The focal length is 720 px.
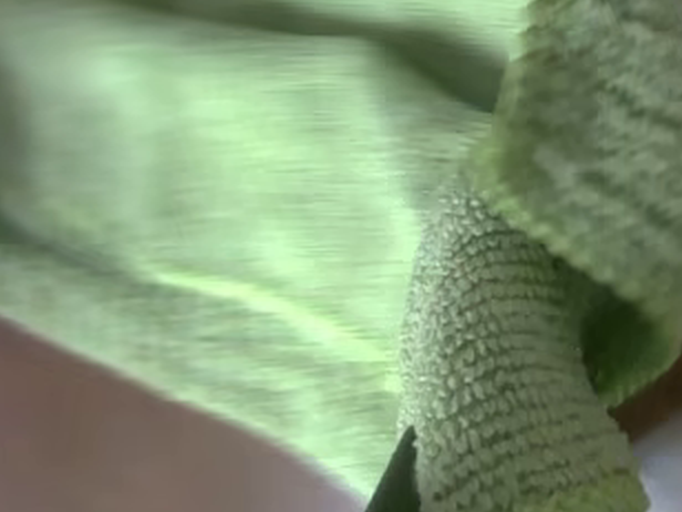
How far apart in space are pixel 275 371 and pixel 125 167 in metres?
0.07

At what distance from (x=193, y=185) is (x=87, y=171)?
0.127 ft

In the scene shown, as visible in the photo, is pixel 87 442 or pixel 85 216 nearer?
pixel 85 216

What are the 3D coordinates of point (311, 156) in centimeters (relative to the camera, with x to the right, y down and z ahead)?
(-0.6, -2.2, 15.7)

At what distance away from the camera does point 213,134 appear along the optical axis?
17.1 cm

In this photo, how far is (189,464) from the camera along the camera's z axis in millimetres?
235

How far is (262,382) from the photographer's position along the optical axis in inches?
7.40

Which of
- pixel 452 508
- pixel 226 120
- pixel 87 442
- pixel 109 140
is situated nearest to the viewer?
pixel 452 508

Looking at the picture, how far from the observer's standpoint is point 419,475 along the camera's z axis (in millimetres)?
75

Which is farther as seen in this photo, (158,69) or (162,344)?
(162,344)

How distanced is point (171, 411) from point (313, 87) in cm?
12.3

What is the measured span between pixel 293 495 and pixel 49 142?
119mm

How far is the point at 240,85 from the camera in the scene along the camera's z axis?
16.1 centimetres

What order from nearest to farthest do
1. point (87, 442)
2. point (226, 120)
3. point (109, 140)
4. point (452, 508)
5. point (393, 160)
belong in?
point (452, 508), point (393, 160), point (226, 120), point (109, 140), point (87, 442)

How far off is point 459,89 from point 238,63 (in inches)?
2.01

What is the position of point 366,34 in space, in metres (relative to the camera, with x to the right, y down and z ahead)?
(0.006, -0.046, 0.148)

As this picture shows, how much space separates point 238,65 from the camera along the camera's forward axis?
16.1 centimetres

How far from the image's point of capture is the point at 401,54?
0.14 meters

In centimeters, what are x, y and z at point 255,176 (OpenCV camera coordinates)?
(-1.9, -1.8, 16.8)

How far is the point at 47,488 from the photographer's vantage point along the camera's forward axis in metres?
0.29

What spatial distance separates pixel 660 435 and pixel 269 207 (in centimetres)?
9.8

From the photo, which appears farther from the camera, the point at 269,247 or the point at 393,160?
the point at 269,247

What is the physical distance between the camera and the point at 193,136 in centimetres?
17.5
